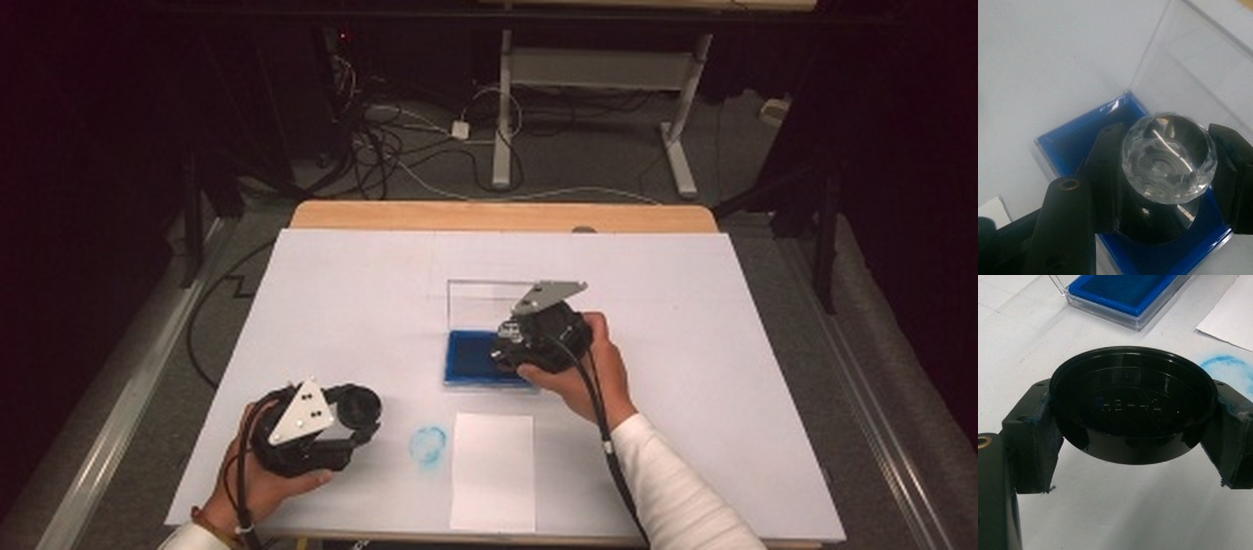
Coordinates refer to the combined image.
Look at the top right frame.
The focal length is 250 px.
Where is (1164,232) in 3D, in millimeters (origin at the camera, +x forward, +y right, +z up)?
(97, 19, -37)

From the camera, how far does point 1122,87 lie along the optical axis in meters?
0.236

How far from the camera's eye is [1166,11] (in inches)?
11.66

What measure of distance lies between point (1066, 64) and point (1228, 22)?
202mm

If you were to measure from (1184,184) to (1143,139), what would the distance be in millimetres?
22

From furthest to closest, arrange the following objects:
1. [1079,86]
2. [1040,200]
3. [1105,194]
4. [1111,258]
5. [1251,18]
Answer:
[1251,18]
[1079,86]
[1040,200]
[1111,258]
[1105,194]

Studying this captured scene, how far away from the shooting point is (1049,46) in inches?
10.33

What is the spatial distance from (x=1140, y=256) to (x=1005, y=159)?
0.402 feet

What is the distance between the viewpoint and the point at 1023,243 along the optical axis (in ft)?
0.220

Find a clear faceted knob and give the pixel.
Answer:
(1168, 165)

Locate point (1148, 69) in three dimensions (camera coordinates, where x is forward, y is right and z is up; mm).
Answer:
(248, 33, 68)

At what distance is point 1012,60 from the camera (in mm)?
252

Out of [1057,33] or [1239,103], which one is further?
[1057,33]

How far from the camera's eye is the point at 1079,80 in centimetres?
24.0

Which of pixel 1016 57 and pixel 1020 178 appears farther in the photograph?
pixel 1016 57

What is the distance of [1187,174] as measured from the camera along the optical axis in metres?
0.084

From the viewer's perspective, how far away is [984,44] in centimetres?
26.2

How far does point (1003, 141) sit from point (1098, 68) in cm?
10.9
